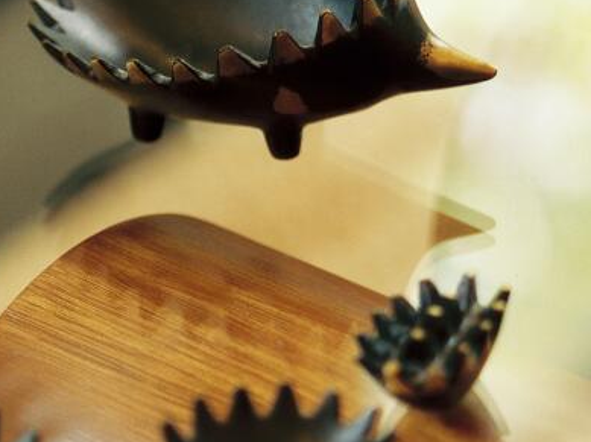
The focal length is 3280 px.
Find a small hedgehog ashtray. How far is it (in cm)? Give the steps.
Pixel: (252, 32)
Edge pixels: (31, 28), (489, 64)
Apparent size = sqrt((489 - 31)^2 + (64 - 28)^2) = 459 px
True size ≈ 10.5 cm
Distance = focal length * true size / apparent size = 3280 * 10.5 / 459 = 75.0 cm
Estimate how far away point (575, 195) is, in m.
0.781
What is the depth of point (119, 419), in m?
0.697
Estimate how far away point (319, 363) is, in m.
0.702
